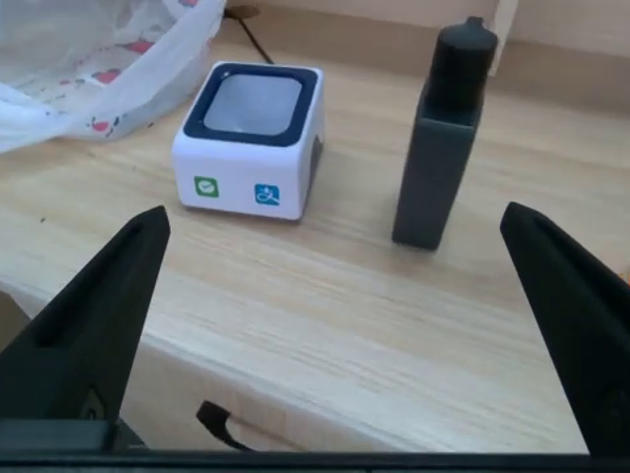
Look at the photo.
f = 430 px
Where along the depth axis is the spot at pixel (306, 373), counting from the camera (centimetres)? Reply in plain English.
Seen from the camera, the spot at pixel (306, 373) lies at a depth of 25.8 centimetres.
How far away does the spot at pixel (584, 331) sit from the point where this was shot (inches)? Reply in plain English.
From the lens, the spot at pixel (584, 331) is about 3.4 inches away.
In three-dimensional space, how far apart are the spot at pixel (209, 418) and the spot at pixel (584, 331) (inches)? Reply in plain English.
In the real scene, the spot at pixel (209, 418) and the spot at pixel (584, 331) are separated by 11.3 inches, point to point.
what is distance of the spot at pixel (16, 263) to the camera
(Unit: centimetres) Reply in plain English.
The spot at pixel (16, 263) appears at a camera distance of 31.1 centimetres.
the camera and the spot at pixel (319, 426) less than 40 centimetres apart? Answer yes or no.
yes
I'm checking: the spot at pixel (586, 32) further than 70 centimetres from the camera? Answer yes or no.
no
